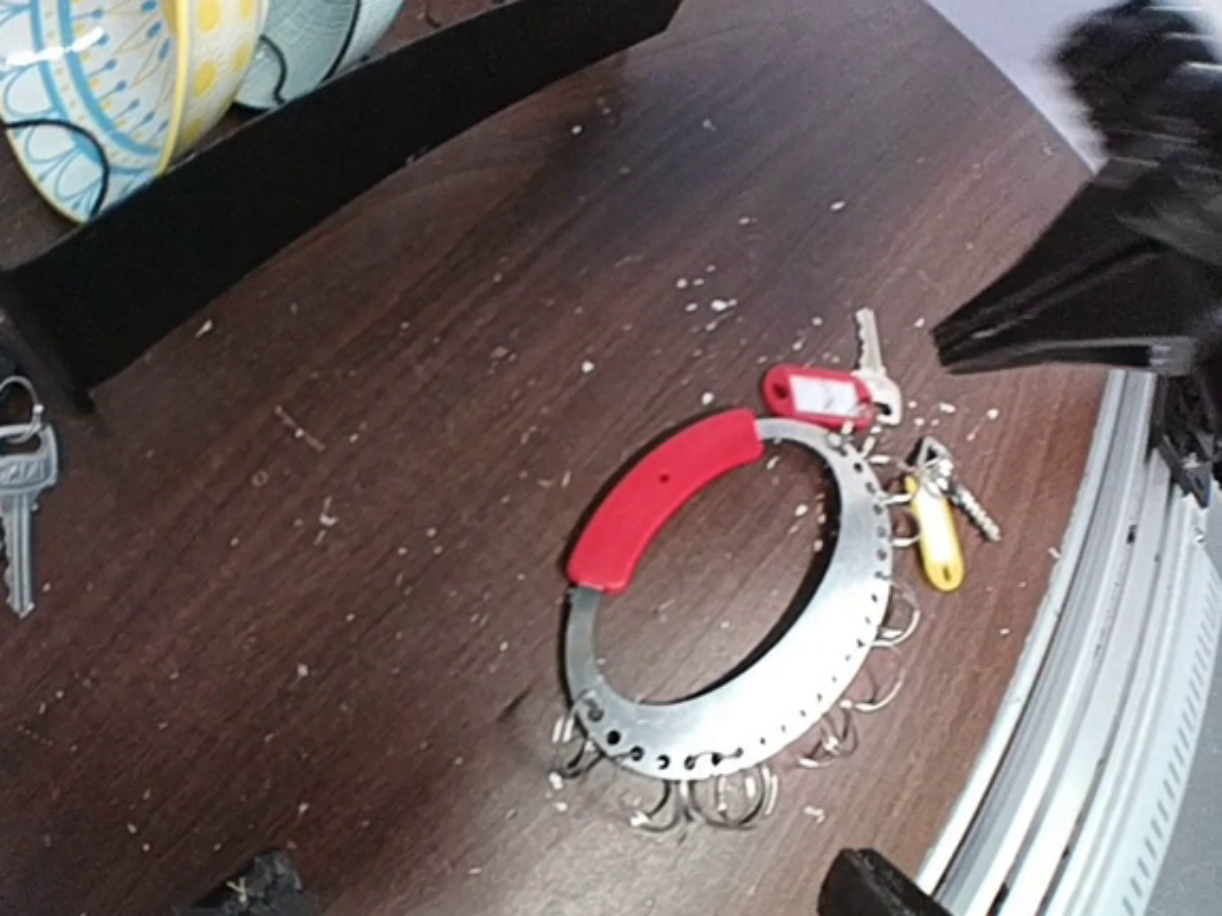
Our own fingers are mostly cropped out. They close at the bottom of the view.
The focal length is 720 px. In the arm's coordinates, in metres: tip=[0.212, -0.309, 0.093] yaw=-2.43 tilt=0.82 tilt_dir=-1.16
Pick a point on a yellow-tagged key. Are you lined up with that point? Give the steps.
Yellow-tagged key: at (940, 553)
Going straight down, the gripper lands at: (472, 838)
Offset right in the picture ≈ 0.168 m
Offset up in the picture ≈ 0.089 m
Picture right, in the arm's axes = (cos(yaw), sin(yaw)) = (cos(-2.43), sin(-2.43)) = (-0.757, -0.653)
Picture up, in the arm's axes = (-sin(yaw), cos(yaw)) = (0.653, -0.757)
Move = offset right × picture right + offset up × picture up = 0.168 × (-0.757, -0.653) + 0.089 × (0.653, -0.757) = (-0.069, -0.177) m
New position = tip + move = (0.212, -0.309) + (-0.069, -0.177) = (0.143, -0.486) m
Distance to move = √((-0.069)² + (-0.177)²) = 0.190 m
Lined up (within 0.02 m)? 0.190 ≥ 0.02, so no
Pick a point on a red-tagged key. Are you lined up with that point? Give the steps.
Red-tagged key: at (823, 398)
Going straight down, the gripper lands at: (472, 838)
Offset right in the picture ≈ 0.120 m
Offset up in the picture ≈ 0.142 m
Picture right, in the arm's axes = (cos(yaw), sin(yaw)) = (cos(-2.43), sin(-2.43)) = (-0.757, -0.653)
Picture up, in the arm's axes = (-sin(yaw), cos(yaw)) = (0.653, -0.757)
Move = offset right × picture right + offset up × picture up = 0.120 × (-0.757, -0.653) + 0.142 × (0.653, -0.757) = (0.002, -0.186) m
New position = tip + move = (0.212, -0.309) + (0.002, -0.186) = (0.214, -0.495) m
Distance to move = √(0.002² + (-0.186)²) = 0.186 m
Lined up (within 0.02 m)? 0.186 ≥ 0.02, so no
